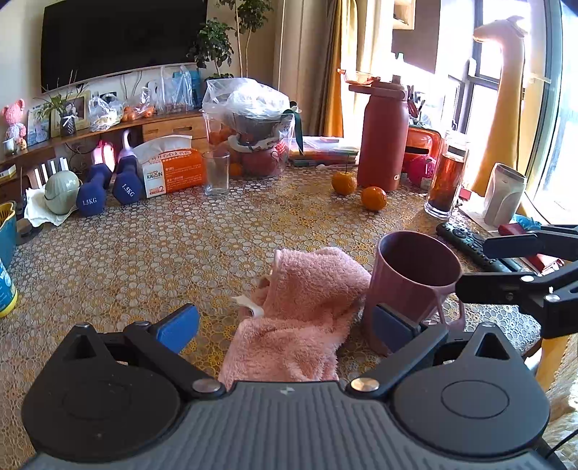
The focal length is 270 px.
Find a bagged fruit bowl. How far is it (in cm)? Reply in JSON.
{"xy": [249, 118], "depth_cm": 50.5}
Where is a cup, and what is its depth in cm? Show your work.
Position in the image: (215, 160)
Edges: (205, 172), (228, 172)
Apparent size = 228 − 205 = 23 px
True size ≈ 4.4 cm
Distance = focal length × true size ÷ apparent size = 270 × 4.4 ÷ 23 = 51.7 cm
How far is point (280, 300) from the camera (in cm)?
23.8
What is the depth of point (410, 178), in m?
0.654
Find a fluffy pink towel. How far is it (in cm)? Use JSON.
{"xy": [310, 300], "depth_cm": 23.6}
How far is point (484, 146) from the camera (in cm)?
84.2
